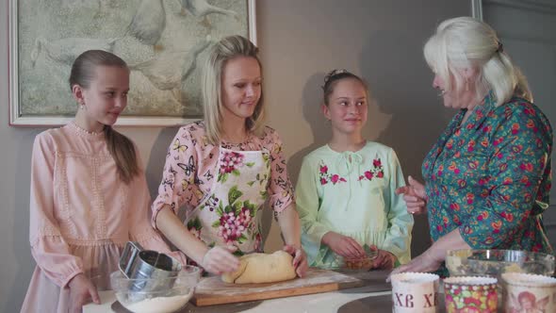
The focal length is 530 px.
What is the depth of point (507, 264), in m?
0.776
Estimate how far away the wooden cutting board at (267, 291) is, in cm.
104.9
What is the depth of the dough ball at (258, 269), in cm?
110.7
